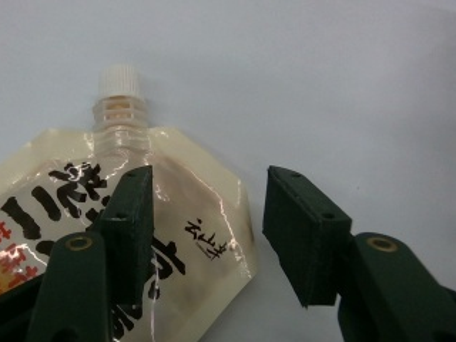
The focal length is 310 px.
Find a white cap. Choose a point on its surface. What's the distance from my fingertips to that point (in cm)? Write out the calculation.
Where the fingertips would meet: pixel (207, 188), depth ≈ 11.2 cm
White cap: pixel (120, 81), depth ≈ 13.8 cm
Forward = object depth − fingertip depth = 13.8 − 11.2 = 2.6 cm
Right of the fingertips ≈ -3.7 cm
Down from the fingertips ≈ -4.6 cm
Distance = √(forward² + right² + down²) = √(2.6² + (-3.7)² + (-4.6)²) = 6.5 cm
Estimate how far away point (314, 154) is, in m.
0.129
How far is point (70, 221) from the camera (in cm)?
10.7
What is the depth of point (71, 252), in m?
0.063
